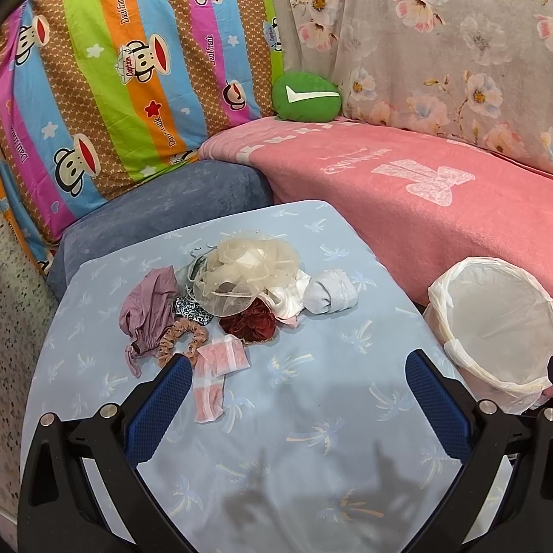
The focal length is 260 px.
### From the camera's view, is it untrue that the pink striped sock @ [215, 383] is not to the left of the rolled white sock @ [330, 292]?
yes

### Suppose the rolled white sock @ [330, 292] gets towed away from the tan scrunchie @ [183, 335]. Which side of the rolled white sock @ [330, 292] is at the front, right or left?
right

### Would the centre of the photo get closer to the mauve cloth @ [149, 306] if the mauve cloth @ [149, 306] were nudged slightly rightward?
yes

